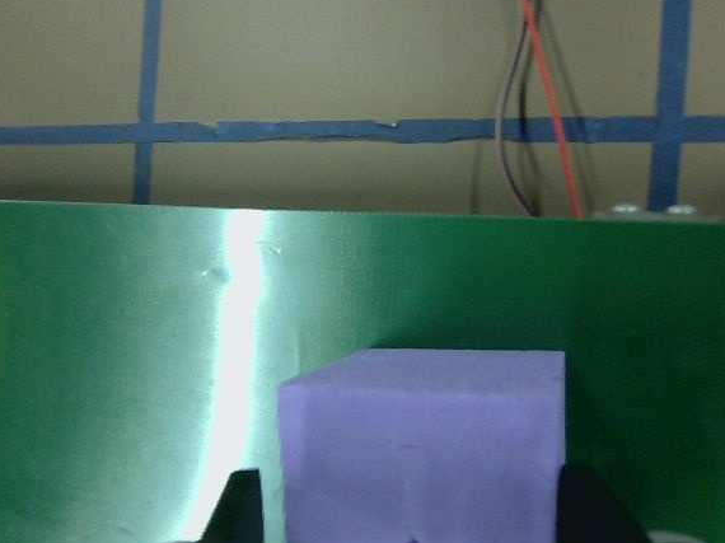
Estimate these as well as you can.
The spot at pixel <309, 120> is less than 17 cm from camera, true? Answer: Nope.
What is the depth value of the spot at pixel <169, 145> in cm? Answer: 29.3 cm.
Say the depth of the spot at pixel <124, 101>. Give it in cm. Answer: 30.1 cm.
